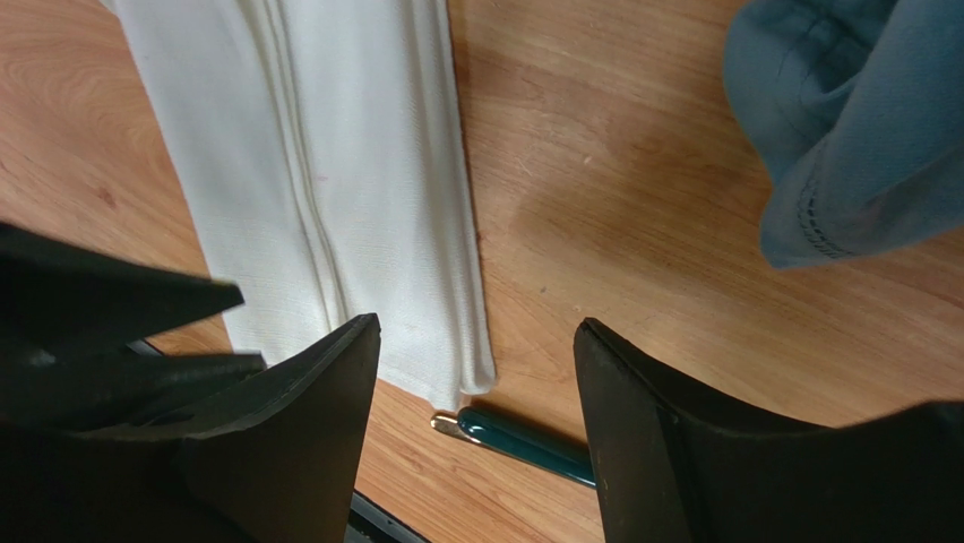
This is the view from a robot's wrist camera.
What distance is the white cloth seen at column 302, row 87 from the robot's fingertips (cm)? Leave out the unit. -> 12.6
